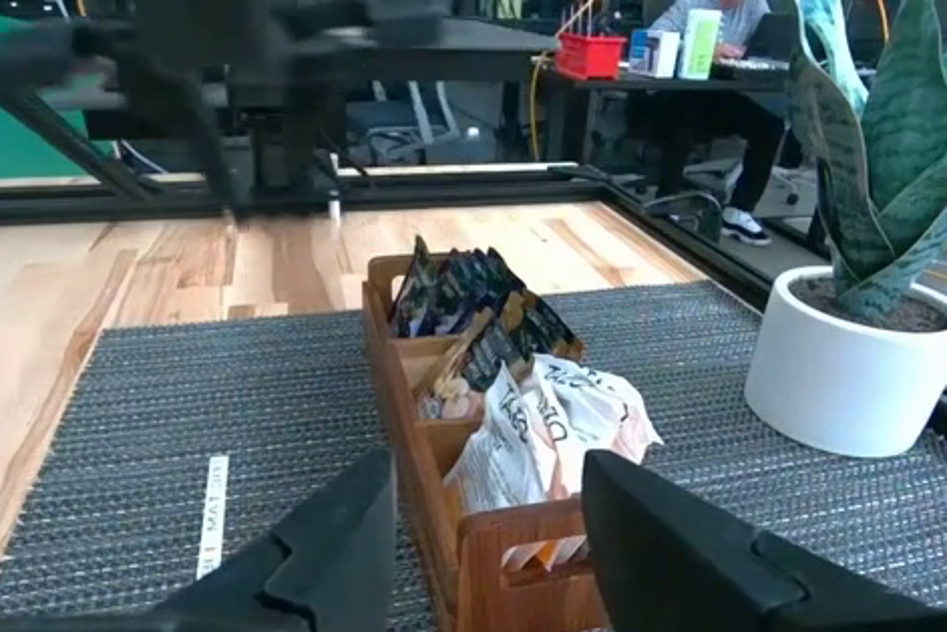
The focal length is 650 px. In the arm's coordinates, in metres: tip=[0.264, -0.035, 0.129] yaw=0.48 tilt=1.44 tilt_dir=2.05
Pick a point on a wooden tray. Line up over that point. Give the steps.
Wooden tray: pixel (475, 554)
Where the gripper would land: below the image
Gap right in the image ≈ 0.003 m
Gap up in the image ≈ 0.076 m
Image right, in the arm's axes = (cos(yaw), sin(yaw)) = (cos(0.48), sin(0.48)) = (0.887, 0.462)
Image up, in the arm's axes = (-sin(yaw), cos(yaw)) = (-0.462, 0.887)
Move = gap right × image right + gap up × image up = 0.003 × (0.887, 0.462) + 0.076 × (-0.462, 0.887) = (-0.032, 0.069) m
Goal = tip + move = (0.264, -0.035) + (-0.032, 0.069) = (0.232, 0.034) m
Length of the move = √((-0.032)² + 0.069²) = 0.076 m
Lined up before the move (within 0.02 m)? 0.076 ≥ 0.02, so no
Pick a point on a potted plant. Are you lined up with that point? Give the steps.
Potted plant: pixel (881, 240)
Where the gripper would land: below the image
Gap right in the image ≈ 0.206 m
Gap up in the image ≈ 0.220 m
Image right, in the arm's axes = (cos(yaw), sin(yaw)) = (cos(0.48), sin(0.48)) = (0.887, 0.462)
Image up, in the arm's axes = (-sin(yaw), cos(yaw)) = (-0.462, 0.887)
Move = gap right × image right + gap up × image up = 0.206 × (0.887, 0.462) + 0.220 × (-0.462, 0.887) = (0.081, 0.290) m
Goal = tip + move = (0.264, -0.035) + (0.081, 0.290) = (0.345, 0.255) m
Length of the move = √(0.081² + 0.290²) = 0.301 m
Lined up (within 0.02 m)? 0.301 ≥ 0.02, so no
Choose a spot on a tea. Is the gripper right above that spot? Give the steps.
Tea: pixel (491, 331)
Where the gripper would land: below the image
Gap right in the image ≈ 0.017 m
Gap up in the image ≈ 0.215 m
Image right, in the arm's axes = (cos(yaw), sin(yaw)) = (cos(0.48), sin(0.48)) = (0.887, 0.462)
Image up, in the arm's axes = (-sin(yaw), cos(yaw)) = (-0.462, 0.887)
Move = gap right × image right + gap up × image up = 0.017 × (0.887, 0.462) + 0.215 × (-0.462, 0.887) = (-0.084, 0.199) m
Goal = tip + move = (0.264, -0.035) + (-0.084, 0.199) = (0.180, 0.164) m
Length of the move = √((-0.084)² + 0.199²) = 0.216 m
Lined up (within 0.02 m)? 0.216 ≥ 0.02, so no
